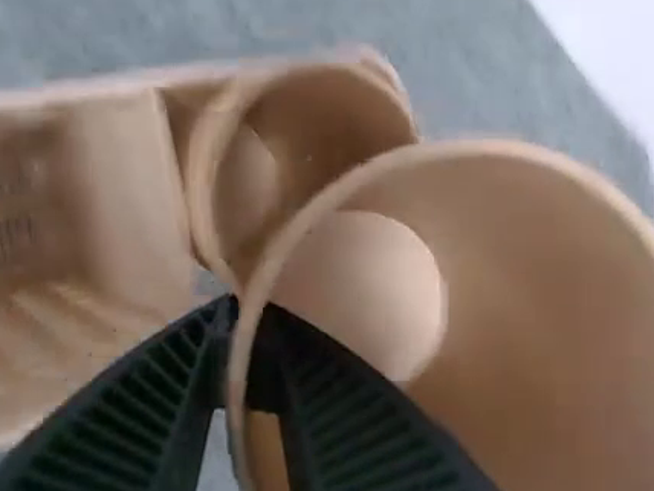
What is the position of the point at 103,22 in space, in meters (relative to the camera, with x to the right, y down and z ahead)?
(-0.105, -0.105, 0.316)

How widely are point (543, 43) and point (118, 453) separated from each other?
49.3 centimetres

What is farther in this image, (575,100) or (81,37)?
(575,100)

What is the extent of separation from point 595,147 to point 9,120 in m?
0.440

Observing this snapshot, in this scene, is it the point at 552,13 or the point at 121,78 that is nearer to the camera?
the point at 121,78

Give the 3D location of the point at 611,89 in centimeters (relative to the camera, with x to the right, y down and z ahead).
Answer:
(22.2, -12.2, 54.3)

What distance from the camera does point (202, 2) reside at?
346 millimetres

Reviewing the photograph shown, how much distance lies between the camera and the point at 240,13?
36.0cm

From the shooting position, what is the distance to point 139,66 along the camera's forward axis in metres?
0.328

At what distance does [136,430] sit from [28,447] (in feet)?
0.045

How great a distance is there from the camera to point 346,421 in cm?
10.1

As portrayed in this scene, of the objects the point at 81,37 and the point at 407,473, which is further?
the point at 81,37

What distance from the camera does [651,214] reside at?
0.603 m

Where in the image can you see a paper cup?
(486, 347)

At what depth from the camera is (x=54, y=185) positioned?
0.301 meters

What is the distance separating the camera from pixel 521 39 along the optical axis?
0.497 meters

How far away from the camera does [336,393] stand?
10.8 centimetres

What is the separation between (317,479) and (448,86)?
39.7cm
